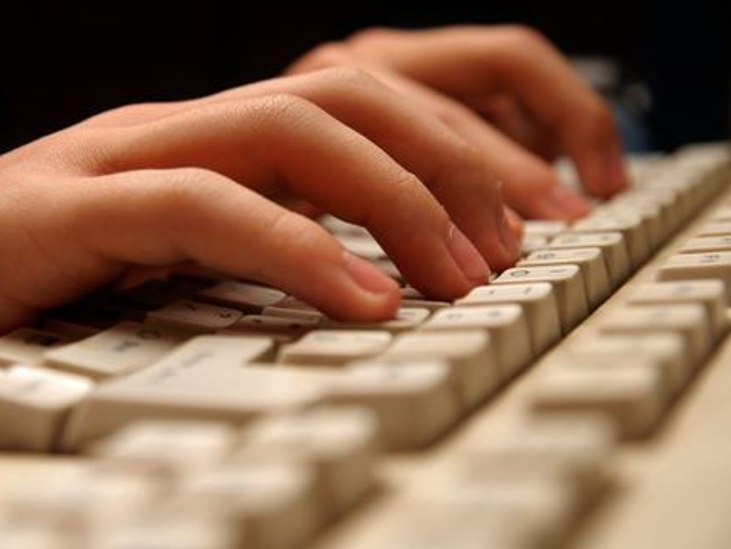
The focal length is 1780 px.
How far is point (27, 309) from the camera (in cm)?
30.8
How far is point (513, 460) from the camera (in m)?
0.209
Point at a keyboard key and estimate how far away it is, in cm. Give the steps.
Pixel: (195, 390)
Opposite edges: (73, 414), (327, 373)
Size in the image = sqrt((327 - 73)**2 + (414 - 373)**2) = 257 px
Actual size ~ 3.5 cm
Depth = focal length * actual size / size in the image = 1780 * 3.5 / 257 = 24.2 cm
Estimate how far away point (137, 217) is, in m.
0.292
